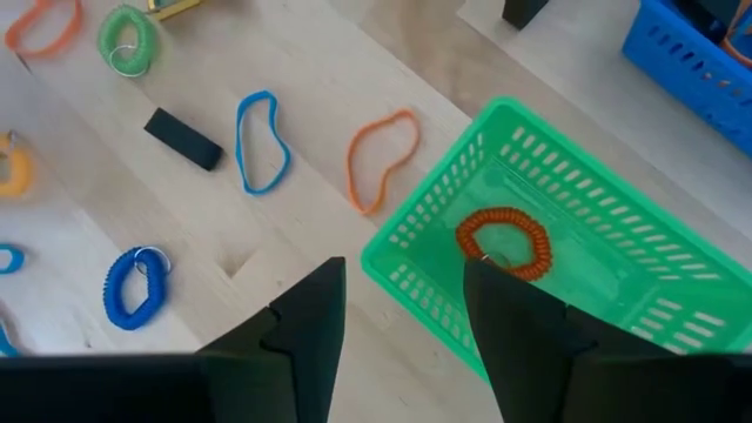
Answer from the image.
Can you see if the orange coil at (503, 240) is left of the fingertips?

no

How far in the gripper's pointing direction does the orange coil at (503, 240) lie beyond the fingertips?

11.7 cm

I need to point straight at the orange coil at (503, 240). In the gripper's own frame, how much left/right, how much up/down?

right 6.8 cm, then down 4.4 cm

